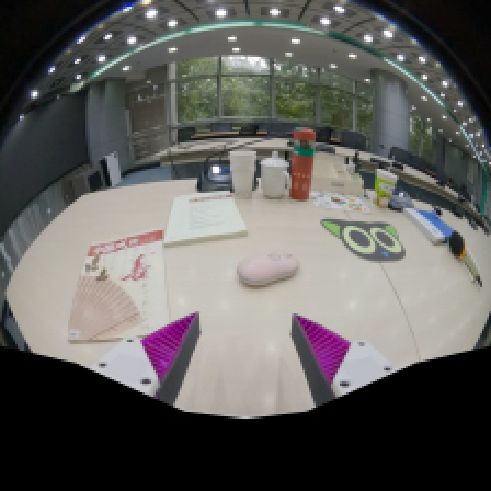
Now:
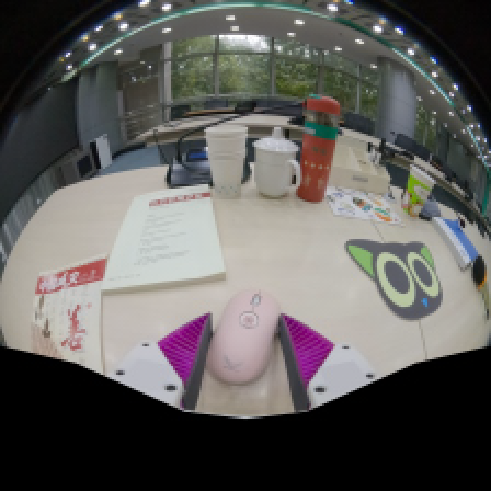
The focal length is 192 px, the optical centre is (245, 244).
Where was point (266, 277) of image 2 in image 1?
[270, 234]
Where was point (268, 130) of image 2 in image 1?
[269, 152]
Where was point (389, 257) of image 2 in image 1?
[354, 228]
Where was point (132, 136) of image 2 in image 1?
[140, 157]
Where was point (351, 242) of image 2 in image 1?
[325, 220]
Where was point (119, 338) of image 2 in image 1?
[180, 266]
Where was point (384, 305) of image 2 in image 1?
[348, 251]
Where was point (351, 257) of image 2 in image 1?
[324, 227]
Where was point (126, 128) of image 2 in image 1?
[133, 147]
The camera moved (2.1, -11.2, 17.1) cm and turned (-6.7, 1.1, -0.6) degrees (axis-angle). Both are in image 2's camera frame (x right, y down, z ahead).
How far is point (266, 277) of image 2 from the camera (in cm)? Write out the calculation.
Match in image 1: (270, 234)
Lens distortion: small
Corrected for the turn = (270, 234) rotated by (6.7, -1.1, 0.6) degrees = (267, 212)
Disparity in y = 212 - 277 = -65 px
Pixels from centre = 212 - 244 = -32 px
Depth = (focal length · move down - pixels from centre · move ahead) / disparity = (192 · (-11.2) - (-32) · 17.1) / (-65) = (-2150.4 - (-547.2)) / (-65) = -1603.2 / (-65) = 24.7 cm
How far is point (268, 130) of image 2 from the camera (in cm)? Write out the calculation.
Match in image 1: (269, 152)
Lens distortion: too large to triangulate
Depth ≈ 128.6 cm
